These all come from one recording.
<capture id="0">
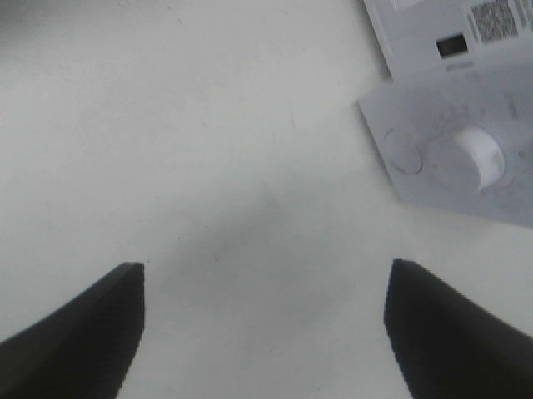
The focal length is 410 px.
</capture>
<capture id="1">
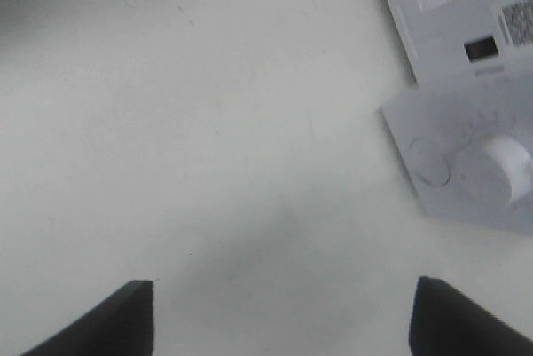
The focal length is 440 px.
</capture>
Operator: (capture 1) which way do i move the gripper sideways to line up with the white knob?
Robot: right
